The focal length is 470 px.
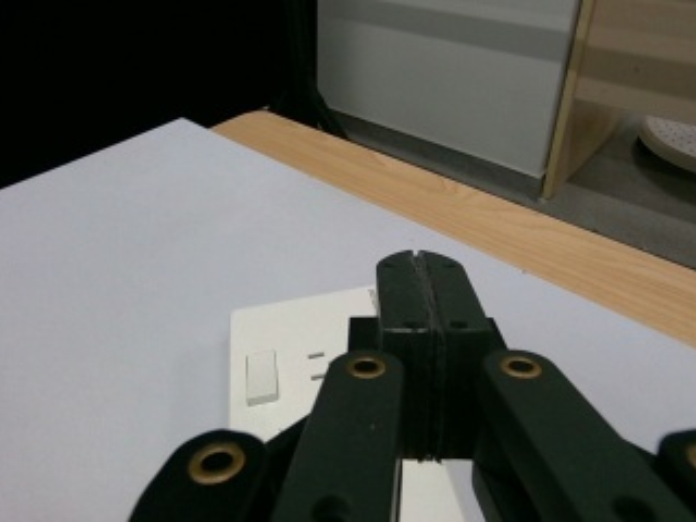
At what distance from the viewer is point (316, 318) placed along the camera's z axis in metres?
0.250

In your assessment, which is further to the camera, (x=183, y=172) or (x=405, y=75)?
(x=405, y=75)

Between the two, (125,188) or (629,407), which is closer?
(629,407)

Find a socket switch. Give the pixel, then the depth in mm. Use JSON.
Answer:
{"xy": [262, 377], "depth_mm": 222}

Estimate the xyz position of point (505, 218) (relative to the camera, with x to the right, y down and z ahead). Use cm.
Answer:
(12.9, -3.5, 37.9)

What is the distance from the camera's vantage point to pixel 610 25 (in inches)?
42.87

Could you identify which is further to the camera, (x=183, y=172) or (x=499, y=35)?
(x=499, y=35)

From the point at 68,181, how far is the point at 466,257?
0.359 meters

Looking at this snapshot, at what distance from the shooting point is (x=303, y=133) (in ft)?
1.740

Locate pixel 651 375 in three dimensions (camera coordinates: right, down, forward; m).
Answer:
(0.156, 0.059, 0.233)

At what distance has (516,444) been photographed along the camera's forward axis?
60 mm

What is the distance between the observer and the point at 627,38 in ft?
3.540

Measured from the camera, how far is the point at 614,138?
1.715 m

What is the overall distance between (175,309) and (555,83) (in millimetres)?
1252

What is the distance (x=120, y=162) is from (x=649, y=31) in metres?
1.164

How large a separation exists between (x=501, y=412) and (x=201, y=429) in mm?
202

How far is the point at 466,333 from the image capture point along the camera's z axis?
7.8 cm

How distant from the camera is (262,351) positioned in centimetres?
23.6
